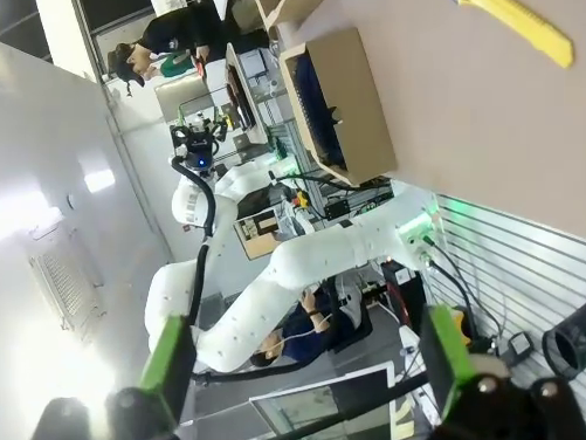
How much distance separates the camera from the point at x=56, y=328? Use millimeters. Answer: 2485 mm
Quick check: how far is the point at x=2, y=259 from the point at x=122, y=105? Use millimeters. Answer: 4386 mm
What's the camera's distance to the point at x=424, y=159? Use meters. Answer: 0.574 m
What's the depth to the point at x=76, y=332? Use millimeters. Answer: 2737 mm
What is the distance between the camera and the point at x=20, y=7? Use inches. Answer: 194.7 in
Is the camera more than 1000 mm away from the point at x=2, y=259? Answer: yep
